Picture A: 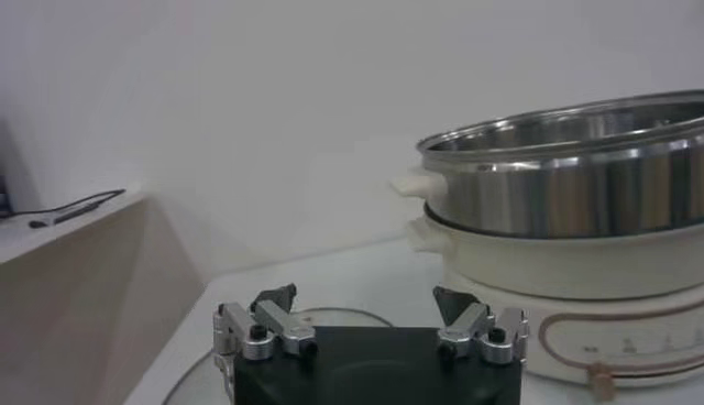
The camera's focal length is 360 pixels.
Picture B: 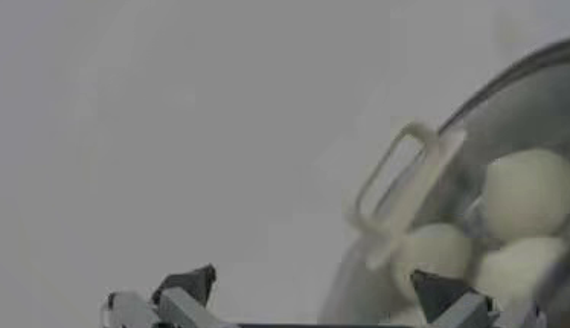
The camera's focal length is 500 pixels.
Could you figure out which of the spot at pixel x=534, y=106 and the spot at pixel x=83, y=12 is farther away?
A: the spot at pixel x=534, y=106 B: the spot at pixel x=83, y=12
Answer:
B
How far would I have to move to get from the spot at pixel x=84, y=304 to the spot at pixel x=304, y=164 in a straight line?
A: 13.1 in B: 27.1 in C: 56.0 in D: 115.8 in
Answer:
A
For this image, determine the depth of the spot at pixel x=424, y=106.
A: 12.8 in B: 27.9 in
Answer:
B
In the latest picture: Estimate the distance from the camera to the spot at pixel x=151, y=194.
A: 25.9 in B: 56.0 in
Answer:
A
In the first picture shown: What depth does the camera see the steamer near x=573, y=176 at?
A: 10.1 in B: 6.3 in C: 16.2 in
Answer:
A
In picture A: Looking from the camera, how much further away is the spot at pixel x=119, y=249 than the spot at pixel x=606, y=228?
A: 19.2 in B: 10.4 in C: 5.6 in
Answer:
A
